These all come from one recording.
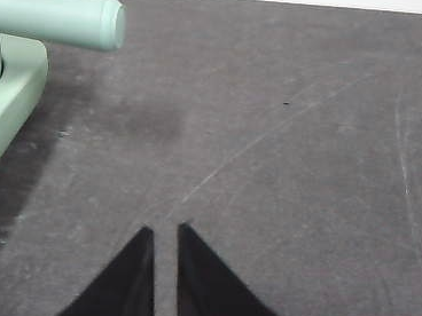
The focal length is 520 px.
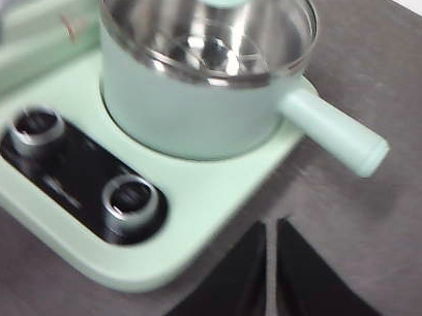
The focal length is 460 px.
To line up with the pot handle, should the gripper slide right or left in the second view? right
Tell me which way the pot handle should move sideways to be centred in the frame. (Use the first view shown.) right
